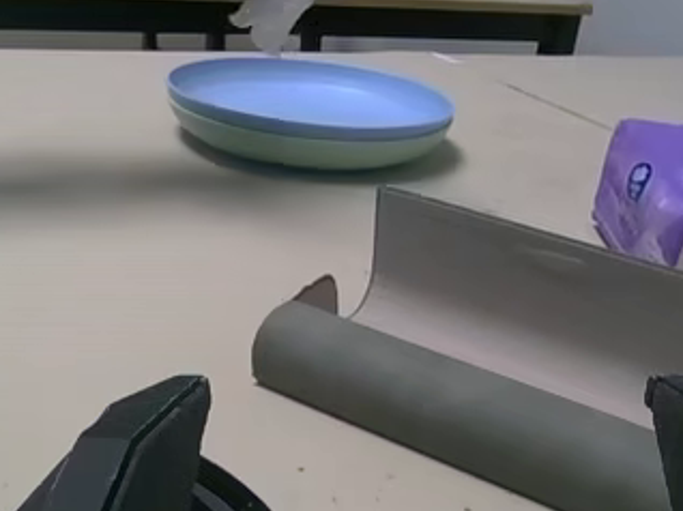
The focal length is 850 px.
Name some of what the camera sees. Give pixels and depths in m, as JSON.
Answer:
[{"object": "green plate", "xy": [310, 147], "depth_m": 0.490}]

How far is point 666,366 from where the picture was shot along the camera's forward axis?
0.303 metres

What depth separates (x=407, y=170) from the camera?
53.7cm

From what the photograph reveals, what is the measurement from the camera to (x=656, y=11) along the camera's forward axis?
195.0 centimetres

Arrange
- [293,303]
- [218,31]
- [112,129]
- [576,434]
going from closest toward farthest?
[576,434], [293,303], [112,129], [218,31]

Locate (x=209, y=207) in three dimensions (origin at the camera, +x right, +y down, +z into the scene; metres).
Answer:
(-0.066, -0.024, 0.435)

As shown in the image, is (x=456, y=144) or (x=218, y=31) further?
(x=218, y=31)

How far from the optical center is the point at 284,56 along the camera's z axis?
2.155 feet

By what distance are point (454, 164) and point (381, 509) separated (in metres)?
0.353

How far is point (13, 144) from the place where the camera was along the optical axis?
48.5 cm

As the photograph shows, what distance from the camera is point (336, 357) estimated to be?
0.278 meters

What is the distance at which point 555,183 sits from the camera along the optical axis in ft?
1.803

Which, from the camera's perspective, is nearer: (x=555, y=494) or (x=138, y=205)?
(x=555, y=494)

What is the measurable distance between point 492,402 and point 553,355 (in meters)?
0.077

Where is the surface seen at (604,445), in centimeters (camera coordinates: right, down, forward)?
(7.6, 5.4, 24.0)

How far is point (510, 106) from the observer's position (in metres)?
0.737

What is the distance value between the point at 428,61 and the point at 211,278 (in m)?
0.580

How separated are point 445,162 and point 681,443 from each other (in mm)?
459
